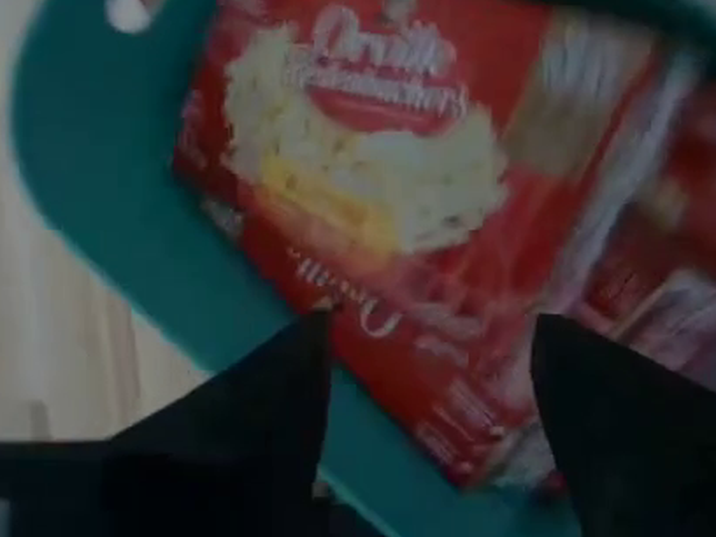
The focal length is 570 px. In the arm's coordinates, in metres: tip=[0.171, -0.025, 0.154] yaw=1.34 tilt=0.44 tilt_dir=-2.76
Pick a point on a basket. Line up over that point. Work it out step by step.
Basket: pixel (100, 79)
Where the gripper would land: (480, 305)
Gap right in the picture ≈ -0.137 m
Gap up in the picture ≈ 0.079 m
Picture right, in the arm's axes = (cos(yaw), sin(yaw)) = (cos(1.34), sin(1.34)) = (0.229, 0.973)
Picture up, in the arm's axes = (-sin(yaw), cos(yaw)) = (-0.973, 0.229)
Move = gap right × picture right + gap up × picture up = -0.137 × (0.229, 0.973) + 0.079 × (-0.973, 0.229) = (-0.108, -0.115) m
Goal = tip + move = (0.171, -0.025) + (-0.108, -0.115) = (0.063, -0.140) m
Length of the move = √((-0.108)² + (-0.115)²) = 0.158 m
Already lined up (within 0.02 m)? 0.158 ≥ 0.02, so no
